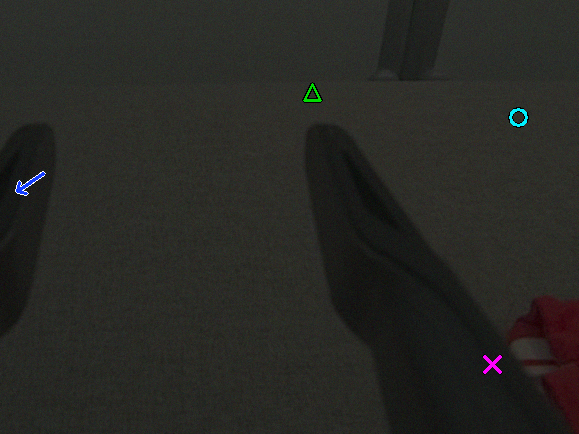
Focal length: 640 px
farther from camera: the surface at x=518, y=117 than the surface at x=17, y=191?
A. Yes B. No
A
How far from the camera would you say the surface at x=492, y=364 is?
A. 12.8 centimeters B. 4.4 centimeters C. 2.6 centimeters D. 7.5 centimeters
D
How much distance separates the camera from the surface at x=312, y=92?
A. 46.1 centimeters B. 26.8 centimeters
A
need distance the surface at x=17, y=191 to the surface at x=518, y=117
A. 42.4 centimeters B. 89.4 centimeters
A
